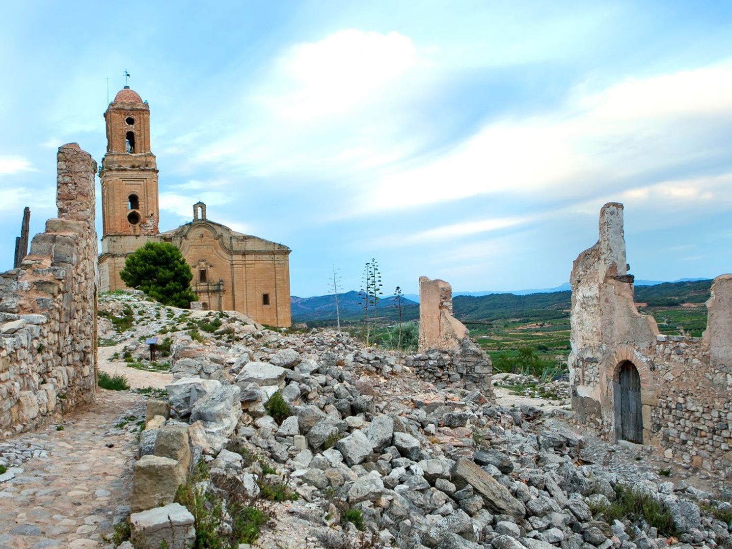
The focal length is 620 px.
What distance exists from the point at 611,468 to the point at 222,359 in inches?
269

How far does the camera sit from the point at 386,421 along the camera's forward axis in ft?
23.2

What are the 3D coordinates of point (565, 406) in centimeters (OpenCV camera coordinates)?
(591, 392, 1808)

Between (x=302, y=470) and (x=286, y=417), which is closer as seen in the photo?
(x=302, y=470)

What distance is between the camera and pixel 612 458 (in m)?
11.9

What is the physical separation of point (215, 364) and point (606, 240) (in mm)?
8550

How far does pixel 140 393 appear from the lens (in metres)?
10.2

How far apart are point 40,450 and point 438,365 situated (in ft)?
30.9

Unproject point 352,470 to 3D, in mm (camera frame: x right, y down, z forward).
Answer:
(-126, 1907, 5992)

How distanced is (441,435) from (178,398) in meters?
3.50

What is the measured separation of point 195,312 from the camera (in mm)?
22136

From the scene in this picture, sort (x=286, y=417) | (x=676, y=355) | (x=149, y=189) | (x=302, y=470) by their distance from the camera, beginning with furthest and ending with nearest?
1. (x=149, y=189)
2. (x=676, y=355)
3. (x=286, y=417)
4. (x=302, y=470)

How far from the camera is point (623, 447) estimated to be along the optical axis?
489 inches

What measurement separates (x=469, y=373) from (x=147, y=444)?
378 inches

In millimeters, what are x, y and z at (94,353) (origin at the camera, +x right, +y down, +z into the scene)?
(-4159, 1218, 9678)

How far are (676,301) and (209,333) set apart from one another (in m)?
41.5

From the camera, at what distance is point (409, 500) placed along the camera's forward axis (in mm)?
5699

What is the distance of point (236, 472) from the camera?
17.0 ft

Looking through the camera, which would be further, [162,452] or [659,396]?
[659,396]

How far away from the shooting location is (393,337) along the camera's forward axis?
28.2 meters

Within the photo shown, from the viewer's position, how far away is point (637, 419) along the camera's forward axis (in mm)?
12400

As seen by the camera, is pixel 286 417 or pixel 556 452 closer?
pixel 286 417

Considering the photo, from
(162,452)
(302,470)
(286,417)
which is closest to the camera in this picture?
(162,452)
